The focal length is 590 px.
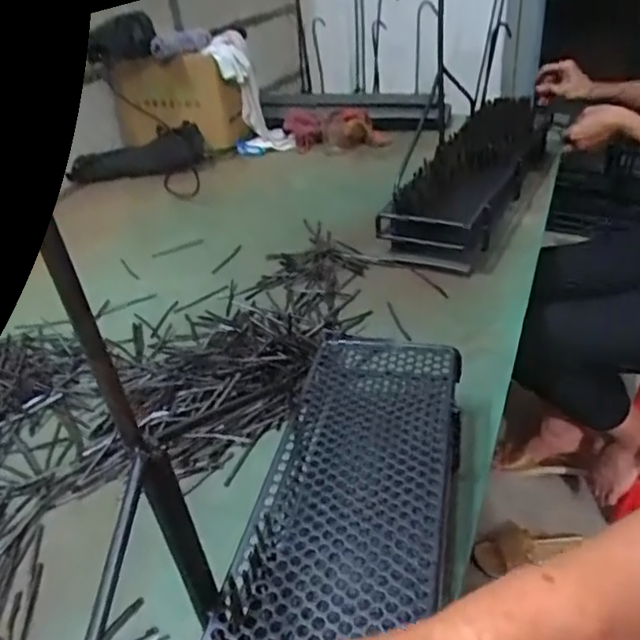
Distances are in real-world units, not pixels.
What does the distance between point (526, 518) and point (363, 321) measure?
0.623m

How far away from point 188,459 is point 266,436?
3.32 inches

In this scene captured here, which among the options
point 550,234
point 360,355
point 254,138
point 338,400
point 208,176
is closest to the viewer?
point 338,400

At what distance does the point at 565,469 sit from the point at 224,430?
0.933 metres

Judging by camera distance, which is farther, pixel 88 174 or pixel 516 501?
pixel 88 174

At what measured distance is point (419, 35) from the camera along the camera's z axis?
6.888ft

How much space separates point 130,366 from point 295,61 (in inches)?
79.66

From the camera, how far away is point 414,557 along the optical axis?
0.400m

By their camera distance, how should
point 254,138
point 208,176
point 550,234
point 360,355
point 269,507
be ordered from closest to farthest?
point 269,507 < point 360,355 < point 208,176 < point 254,138 < point 550,234

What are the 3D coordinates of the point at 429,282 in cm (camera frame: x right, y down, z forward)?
(16.5, -5.7, 88.6)

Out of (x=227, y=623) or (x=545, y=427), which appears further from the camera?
(x=545, y=427)

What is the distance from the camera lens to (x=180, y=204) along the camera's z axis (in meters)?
1.223

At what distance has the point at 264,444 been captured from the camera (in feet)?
2.032

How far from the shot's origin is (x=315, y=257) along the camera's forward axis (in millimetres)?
973

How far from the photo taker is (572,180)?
222.5cm

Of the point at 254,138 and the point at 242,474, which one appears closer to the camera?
the point at 242,474

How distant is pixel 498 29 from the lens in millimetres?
2231

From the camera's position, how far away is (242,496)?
57.0 centimetres

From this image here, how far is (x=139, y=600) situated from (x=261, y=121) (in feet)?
4.453

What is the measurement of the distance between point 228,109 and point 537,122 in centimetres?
77.2

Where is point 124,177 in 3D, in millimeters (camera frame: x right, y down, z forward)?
(-471, -342, 1410)

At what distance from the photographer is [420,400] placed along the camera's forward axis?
1.766 feet

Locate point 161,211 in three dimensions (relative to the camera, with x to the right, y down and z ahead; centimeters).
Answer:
(-32.1, -21.9, 118.4)
